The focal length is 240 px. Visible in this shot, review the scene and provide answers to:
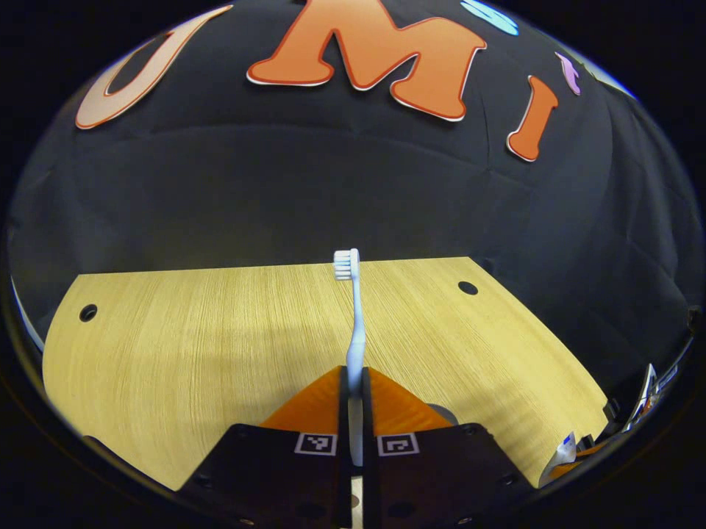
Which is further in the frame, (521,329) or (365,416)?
(521,329)

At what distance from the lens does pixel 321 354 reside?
1.017 ft

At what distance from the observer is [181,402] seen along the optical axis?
0.604ft

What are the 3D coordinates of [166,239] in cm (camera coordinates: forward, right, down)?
(33.6, -34.8, -5.6)

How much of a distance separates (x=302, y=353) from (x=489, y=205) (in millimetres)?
575

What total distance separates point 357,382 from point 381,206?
38.3 centimetres

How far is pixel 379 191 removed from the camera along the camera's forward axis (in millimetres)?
416

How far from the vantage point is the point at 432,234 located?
20.90 inches

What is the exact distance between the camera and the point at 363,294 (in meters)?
0.438

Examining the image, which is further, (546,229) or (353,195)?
(546,229)

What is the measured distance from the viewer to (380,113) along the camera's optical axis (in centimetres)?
31.2

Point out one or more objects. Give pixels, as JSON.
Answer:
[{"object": "white toothbrush", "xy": [358, 336]}]

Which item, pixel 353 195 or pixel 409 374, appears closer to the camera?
pixel 409 374

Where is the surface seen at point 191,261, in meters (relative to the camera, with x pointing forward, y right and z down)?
(0.387, -0.319, -0.009)

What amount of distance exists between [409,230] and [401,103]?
302mm

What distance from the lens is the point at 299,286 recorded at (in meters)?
0.425

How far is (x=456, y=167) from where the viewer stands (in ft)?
1.385

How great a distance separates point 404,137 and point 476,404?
0.510 meters
